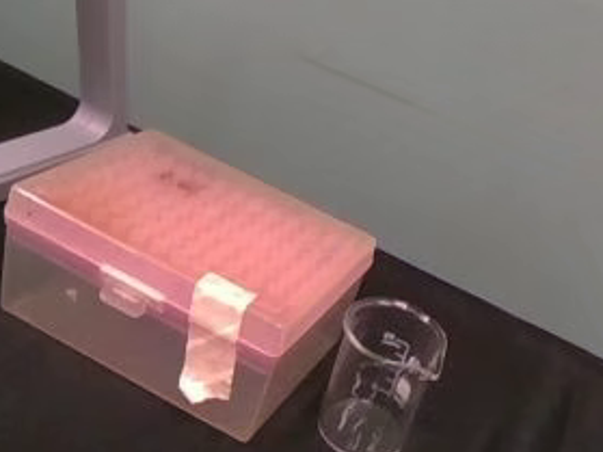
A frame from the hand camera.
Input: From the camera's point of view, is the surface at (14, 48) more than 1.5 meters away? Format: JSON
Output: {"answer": false}
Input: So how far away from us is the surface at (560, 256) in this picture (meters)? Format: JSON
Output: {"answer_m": 0.703}
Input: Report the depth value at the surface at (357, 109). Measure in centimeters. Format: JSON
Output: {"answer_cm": 74.0}
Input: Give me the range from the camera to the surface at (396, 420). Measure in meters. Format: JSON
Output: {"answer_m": 0.318}
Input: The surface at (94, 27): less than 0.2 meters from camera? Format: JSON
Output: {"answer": false}
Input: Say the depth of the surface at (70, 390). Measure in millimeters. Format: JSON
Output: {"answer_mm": 322}
